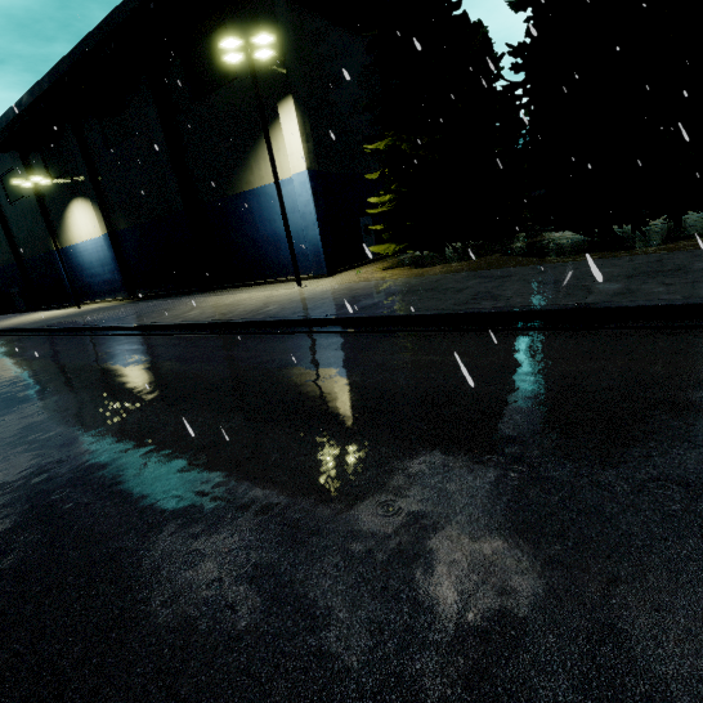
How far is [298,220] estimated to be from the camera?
71.0 feet

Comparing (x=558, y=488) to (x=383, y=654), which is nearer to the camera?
(x=383, y=654)

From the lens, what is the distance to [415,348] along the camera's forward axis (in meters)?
7.52

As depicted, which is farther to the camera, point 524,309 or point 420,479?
point 524,309

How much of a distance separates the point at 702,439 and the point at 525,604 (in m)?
2.42

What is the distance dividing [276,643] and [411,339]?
618cm

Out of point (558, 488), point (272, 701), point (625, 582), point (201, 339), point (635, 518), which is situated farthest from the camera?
point (201, 339)

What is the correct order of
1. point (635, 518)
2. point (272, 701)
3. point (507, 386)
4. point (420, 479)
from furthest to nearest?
point (507, 386), point (420, 479), point (635, 518), point (272, 701)

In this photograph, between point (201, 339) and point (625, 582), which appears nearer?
point (625, 582)

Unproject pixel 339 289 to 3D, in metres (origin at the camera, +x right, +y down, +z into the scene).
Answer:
(-0.44, -2.29, 15.05)

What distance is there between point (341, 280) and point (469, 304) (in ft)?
35.3

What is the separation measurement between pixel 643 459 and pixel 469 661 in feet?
7.70

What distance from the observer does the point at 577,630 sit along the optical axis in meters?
2.25

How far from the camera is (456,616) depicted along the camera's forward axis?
2.45m

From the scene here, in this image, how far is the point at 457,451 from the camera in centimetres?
409

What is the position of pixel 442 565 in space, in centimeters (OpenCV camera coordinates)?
(62, 146, 282)

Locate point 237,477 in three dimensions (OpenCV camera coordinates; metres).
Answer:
(-1.21, 1.33, 4.40)

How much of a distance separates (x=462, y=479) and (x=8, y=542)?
4391 mm

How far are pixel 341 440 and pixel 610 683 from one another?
3.11 metres

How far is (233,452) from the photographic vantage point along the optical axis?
495 centimetres

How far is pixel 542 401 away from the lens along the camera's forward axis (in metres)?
4.75

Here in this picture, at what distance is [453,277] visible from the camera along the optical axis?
12.8 m

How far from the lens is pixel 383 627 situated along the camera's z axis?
2.47 meters
